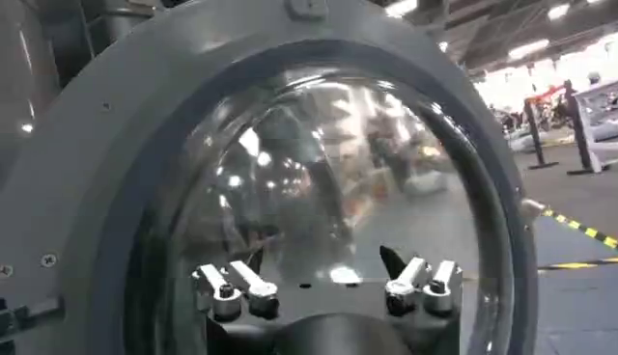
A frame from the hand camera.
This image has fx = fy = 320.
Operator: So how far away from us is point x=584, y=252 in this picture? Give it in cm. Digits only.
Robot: 145.3
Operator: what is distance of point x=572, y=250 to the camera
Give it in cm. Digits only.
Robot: 151.1
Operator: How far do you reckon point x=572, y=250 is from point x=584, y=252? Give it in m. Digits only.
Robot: 0.059
